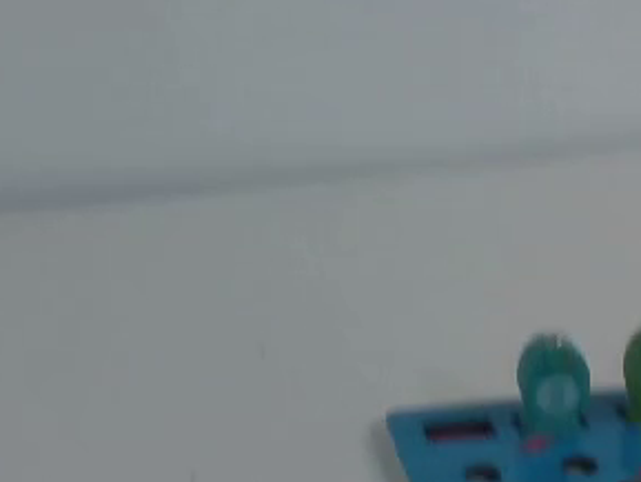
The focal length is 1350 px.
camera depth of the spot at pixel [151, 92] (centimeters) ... 72
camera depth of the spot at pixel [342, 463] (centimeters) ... 49
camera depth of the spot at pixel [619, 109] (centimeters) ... 81
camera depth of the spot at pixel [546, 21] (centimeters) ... 77
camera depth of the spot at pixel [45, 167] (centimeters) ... 71
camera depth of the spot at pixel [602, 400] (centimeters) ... 52
